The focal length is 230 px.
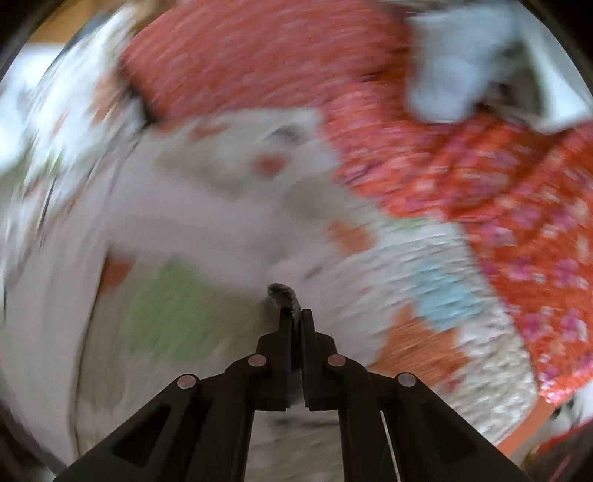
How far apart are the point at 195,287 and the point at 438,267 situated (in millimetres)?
254

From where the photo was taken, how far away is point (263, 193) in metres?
0.29

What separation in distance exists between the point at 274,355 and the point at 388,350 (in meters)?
0.12

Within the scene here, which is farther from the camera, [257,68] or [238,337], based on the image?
[257,68]

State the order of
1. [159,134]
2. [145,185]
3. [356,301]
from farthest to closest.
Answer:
1. [159,134]
2. [145,185]
3. [356,301]

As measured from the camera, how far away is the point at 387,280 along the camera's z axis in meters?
0.21

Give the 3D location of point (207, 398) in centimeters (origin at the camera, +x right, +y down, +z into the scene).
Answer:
(-2.9, 4.8, 6.2)

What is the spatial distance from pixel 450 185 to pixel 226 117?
0.47 m

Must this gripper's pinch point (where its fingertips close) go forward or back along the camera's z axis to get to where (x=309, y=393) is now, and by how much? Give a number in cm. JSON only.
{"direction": "back", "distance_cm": 6.4}

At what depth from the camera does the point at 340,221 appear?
264mm

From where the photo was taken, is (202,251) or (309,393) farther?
(202,251)

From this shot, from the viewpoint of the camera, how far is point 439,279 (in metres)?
0.21

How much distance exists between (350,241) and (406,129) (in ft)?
0.87

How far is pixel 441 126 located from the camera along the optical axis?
0.27m

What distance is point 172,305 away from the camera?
0.585 ft

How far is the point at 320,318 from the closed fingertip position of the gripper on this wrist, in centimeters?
6.0

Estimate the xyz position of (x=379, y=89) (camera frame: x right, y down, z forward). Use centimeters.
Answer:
(19.3, -37.1, 38.2)

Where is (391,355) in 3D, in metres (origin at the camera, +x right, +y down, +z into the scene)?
(0.079, 0.080, 0.158)

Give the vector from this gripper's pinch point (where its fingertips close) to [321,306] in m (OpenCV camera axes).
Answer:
(0.024, 0.007, 0.061)

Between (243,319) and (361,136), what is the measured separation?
1.174 feet

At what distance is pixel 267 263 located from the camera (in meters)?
0.22

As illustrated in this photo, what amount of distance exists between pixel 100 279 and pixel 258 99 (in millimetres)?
520

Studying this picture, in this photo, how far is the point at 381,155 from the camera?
1.030 ft

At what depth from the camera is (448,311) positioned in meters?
0.18

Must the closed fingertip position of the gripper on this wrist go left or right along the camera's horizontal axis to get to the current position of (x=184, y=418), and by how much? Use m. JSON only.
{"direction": "left", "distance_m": 0.033}

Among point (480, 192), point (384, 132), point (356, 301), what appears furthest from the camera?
point (384, 132)

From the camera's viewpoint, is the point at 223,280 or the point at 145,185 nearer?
the point at 223,280
